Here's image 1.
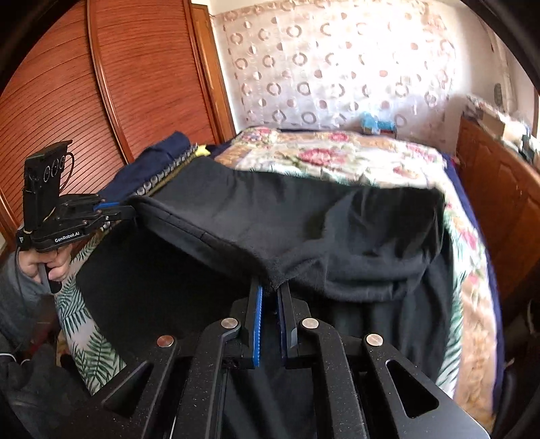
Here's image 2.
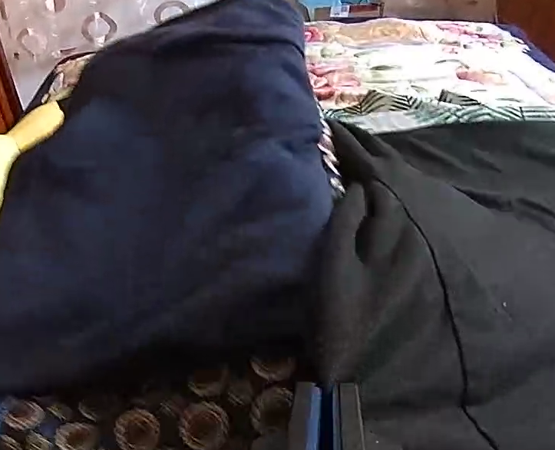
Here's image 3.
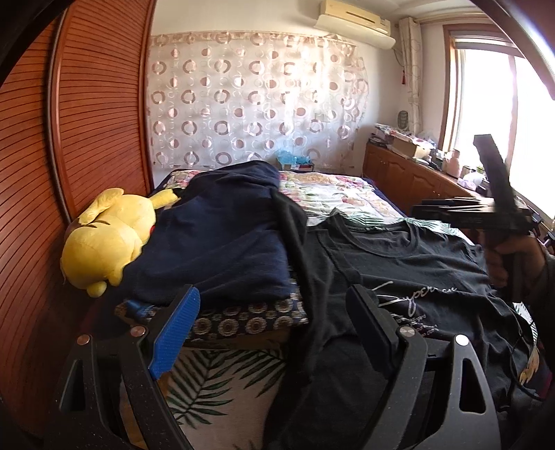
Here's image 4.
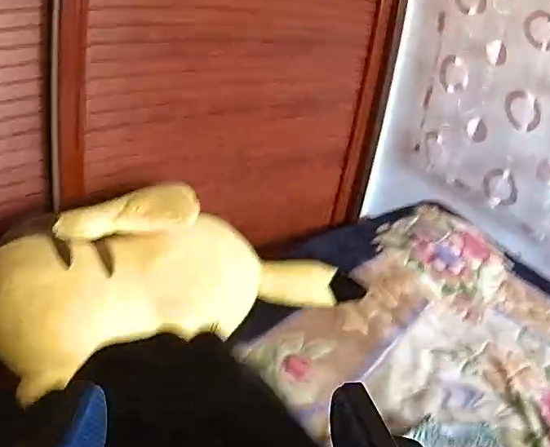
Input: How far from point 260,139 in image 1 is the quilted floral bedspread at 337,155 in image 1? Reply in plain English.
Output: 55.8 centimetres or so.
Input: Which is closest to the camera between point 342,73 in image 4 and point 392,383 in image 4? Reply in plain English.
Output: Point 392,383 in image 4 is nearer the lens.
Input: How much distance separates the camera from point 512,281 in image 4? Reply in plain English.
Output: About 121.5 centimetres from the camera.
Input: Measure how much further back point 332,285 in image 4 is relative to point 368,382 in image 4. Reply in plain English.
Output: Around 20.2 centimetres deeper.
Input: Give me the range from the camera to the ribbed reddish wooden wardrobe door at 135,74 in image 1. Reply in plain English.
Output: It's roughly 68.5 centimetres from the lens.
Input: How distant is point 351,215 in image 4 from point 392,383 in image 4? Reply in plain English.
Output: Looks like 67.1 centimetres.
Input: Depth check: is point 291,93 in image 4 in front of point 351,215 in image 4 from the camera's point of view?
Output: yep
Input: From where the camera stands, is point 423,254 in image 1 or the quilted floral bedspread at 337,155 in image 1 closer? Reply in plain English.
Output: That would be point 423,254 in image 1.
